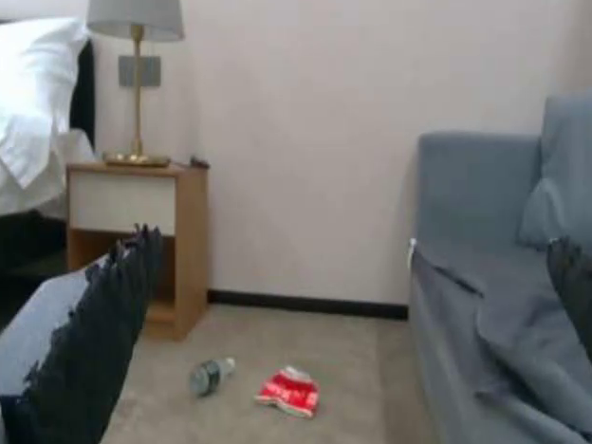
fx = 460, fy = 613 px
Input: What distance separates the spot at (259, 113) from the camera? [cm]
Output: 190.0 centimetres.
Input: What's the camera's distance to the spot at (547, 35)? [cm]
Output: 173.0 centimetres.
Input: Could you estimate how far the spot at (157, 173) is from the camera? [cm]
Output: 153.8 centimetres.
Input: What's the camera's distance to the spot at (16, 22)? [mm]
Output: 1835 millimetres.
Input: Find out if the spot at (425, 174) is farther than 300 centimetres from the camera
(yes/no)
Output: No.
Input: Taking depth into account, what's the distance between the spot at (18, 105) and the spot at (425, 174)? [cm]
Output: 133.0 centimetres.
